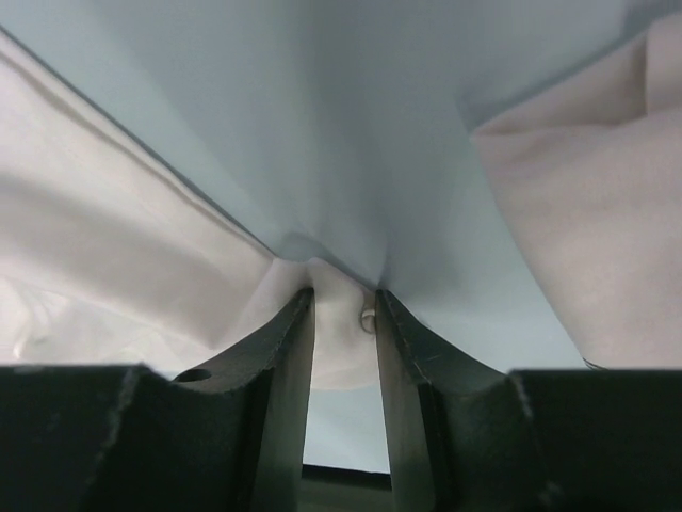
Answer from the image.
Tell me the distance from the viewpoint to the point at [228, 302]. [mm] Looks like 180 millimetres.
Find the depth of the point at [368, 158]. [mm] It's about 117 millimetres away.
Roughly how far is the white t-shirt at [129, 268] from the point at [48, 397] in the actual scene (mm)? Approximately 161 millimetres.
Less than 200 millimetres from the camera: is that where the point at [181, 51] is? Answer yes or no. yes
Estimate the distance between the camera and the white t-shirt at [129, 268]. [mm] Close to 178 millimetres.
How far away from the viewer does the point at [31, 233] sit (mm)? Depth: 167 millimetres.
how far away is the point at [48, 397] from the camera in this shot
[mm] Approximately 33 millimetres.
